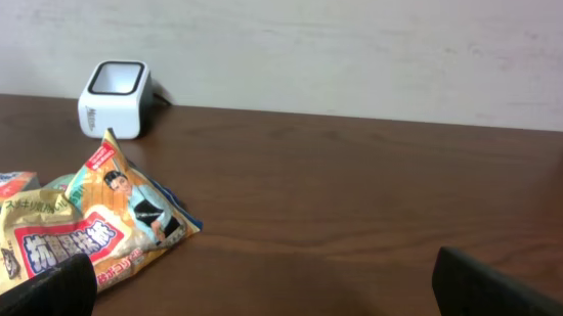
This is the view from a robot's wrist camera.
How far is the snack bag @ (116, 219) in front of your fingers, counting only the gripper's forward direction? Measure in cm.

roughly 16.2 cm

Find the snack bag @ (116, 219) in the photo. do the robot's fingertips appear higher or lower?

lower

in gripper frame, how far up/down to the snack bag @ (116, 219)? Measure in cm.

down 9.0 cm

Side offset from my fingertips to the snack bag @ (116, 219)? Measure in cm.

left 12.1 cm

